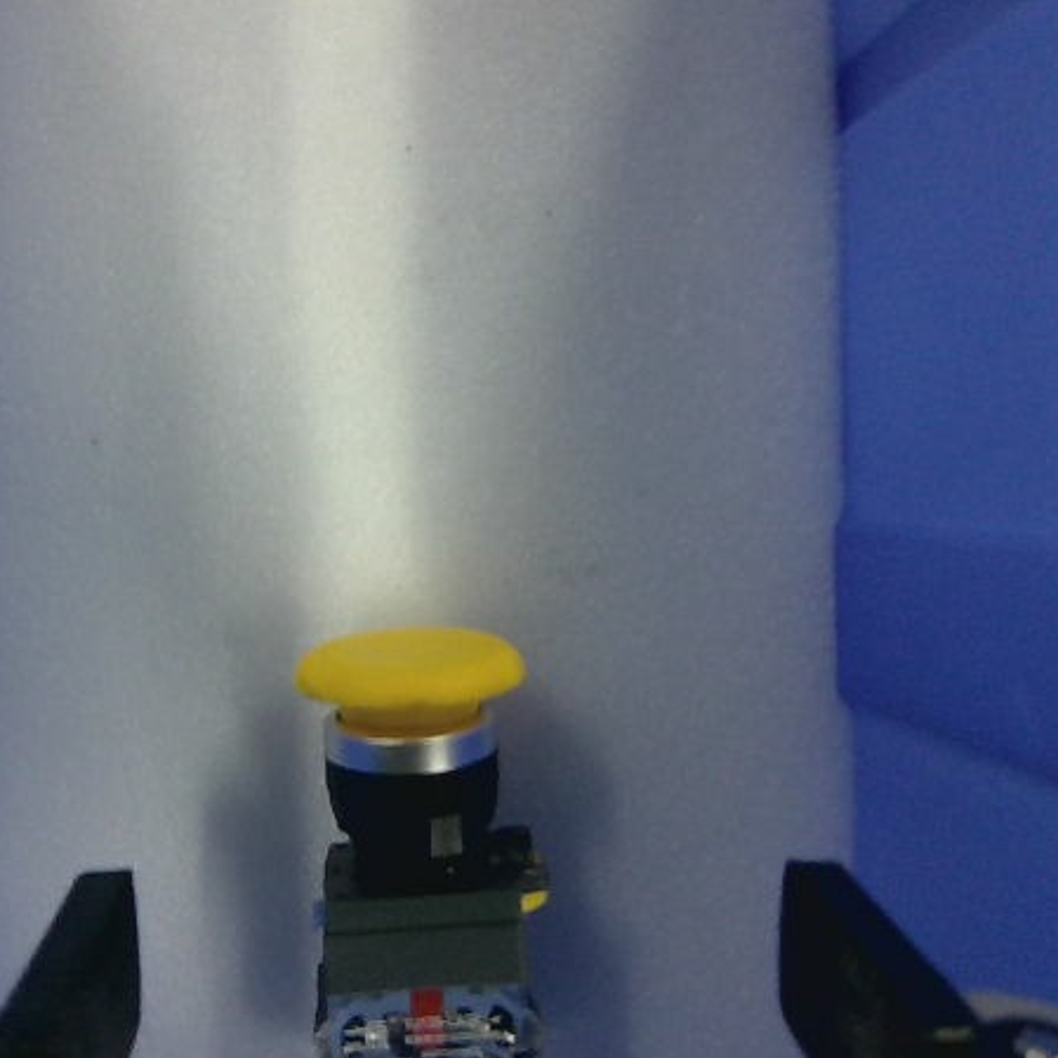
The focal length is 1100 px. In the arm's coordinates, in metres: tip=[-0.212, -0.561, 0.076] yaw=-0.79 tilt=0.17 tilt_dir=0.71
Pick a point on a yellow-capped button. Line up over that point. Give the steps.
Yellow-capped button: at (415, 823)
Spot straight below the gripper: (446, 870)
Error right in the image ≈ -0.005 m
Error up in the image ≈ 0.008 m
Image right, in the arm's axes = (cos(yaw), sin(yaw)) = (cos(-0.79), sin(-0.79)) = (0.704, -0.710)
Image up, in the arm's axes = (-sin(yaw), cos(yaw)) = (0.710, 0.704)
Move = error right × image right + error up × image up = -0.005 × (0.704, -0.710) + 0.008 × (0.710, 0.704) = (0.002, 0.009) m
Target = tip + move = (-0.212, -0.561) + (0.002, 0.009) = (-0.210, -0.552) m
Length of the move = √(0.002² + 0.009²) = 0.009 m
Lined up before moving (within 0.02 m)? 0.009 < 0.02, so yes
